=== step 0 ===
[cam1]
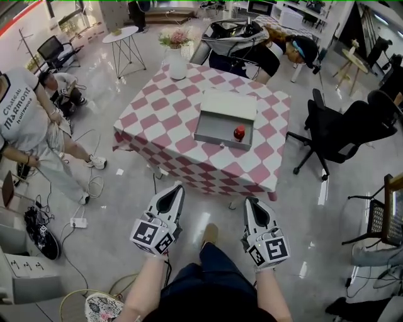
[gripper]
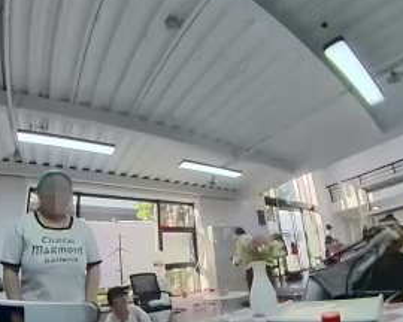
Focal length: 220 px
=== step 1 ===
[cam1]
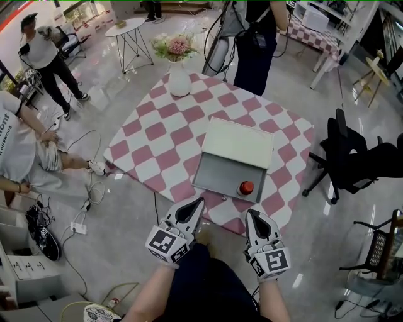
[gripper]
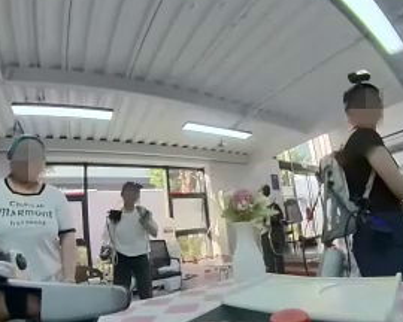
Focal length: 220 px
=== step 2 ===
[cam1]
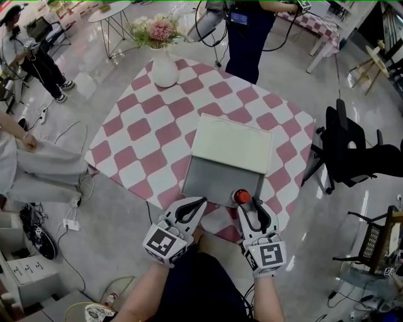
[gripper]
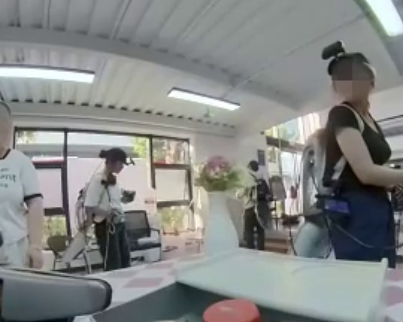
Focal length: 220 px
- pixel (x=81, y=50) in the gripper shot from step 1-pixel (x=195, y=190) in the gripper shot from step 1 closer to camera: pixel (x=81, y=50) in the gripper shot from step 1
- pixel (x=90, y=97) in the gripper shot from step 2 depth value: 12.7ft
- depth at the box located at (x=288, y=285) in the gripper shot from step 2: 0.7ft
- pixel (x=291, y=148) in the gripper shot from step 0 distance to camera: 13.2ft
